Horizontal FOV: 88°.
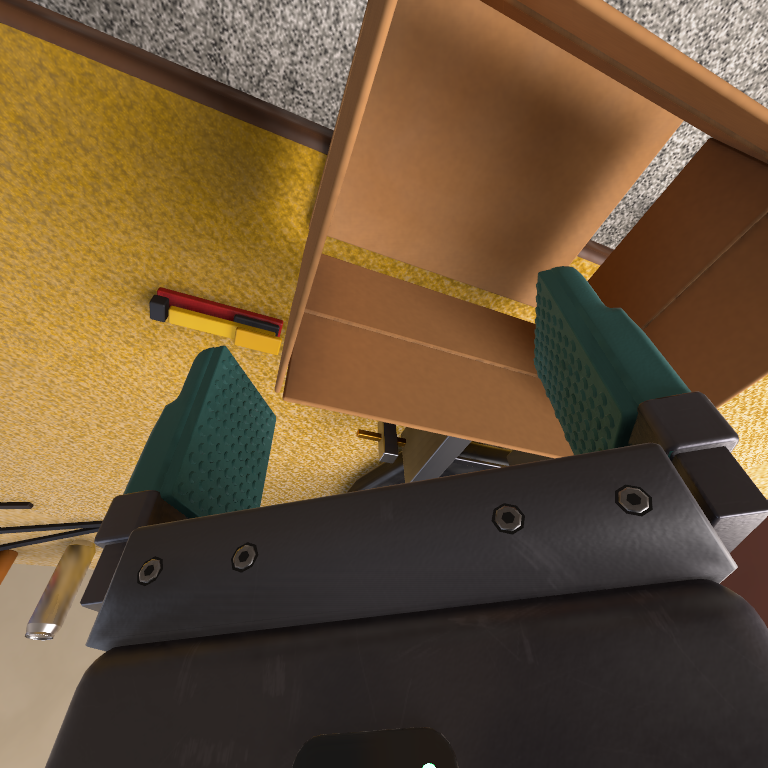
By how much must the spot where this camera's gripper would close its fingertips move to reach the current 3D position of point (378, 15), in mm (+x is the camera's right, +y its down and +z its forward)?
(-3, -94, -19)

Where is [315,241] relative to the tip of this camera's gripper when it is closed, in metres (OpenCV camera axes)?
(-0.028, -0.046, 0.024)

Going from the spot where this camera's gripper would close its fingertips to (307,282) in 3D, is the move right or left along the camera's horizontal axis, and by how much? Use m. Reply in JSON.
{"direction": "left", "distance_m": 0.032}

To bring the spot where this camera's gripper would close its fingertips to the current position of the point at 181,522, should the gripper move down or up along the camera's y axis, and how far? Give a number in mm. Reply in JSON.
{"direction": "down", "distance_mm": 35}

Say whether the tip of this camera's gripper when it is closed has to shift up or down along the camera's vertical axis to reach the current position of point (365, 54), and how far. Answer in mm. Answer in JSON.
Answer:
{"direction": "up", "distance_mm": 96}

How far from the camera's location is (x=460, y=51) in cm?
26.0

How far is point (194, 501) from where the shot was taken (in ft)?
0.31

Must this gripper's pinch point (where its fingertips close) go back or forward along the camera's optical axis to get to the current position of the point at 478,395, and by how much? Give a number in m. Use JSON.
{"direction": "forward", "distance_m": 0.141}

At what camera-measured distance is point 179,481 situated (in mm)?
92

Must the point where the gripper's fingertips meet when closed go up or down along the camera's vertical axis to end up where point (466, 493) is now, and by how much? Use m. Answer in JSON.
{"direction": "down", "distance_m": 0.027}

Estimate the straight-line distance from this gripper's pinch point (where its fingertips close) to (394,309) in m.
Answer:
0.18

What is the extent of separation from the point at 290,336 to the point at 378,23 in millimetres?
112

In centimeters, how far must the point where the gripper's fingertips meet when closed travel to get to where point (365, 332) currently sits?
14.4

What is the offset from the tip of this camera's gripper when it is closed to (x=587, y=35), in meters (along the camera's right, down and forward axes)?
(0.075, -0.120, 0.017)

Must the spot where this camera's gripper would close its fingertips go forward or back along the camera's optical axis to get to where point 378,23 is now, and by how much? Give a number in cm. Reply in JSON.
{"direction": "back", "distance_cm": 2.6}

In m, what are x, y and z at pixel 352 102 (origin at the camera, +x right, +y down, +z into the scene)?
(-0.011, -0.095, 0.134)

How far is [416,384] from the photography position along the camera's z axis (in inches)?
10.03

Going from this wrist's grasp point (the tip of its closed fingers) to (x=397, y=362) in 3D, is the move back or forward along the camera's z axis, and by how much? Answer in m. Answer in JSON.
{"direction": "forward", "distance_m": 0.132}
